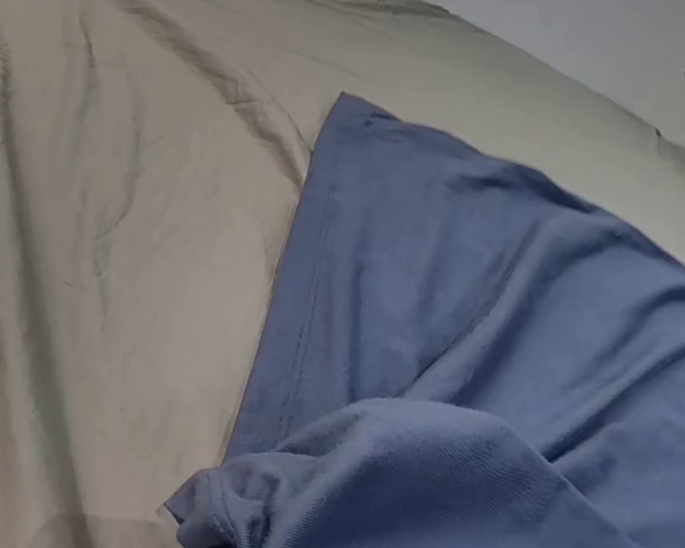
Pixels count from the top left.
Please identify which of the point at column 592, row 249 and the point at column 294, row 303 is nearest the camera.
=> The point at column 294, row 303.
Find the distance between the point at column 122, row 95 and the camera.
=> 33.2 centimeters.
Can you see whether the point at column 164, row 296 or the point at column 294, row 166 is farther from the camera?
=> The point at column 294, row 166.
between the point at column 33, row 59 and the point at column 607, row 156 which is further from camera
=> The point at column 607, row 156.
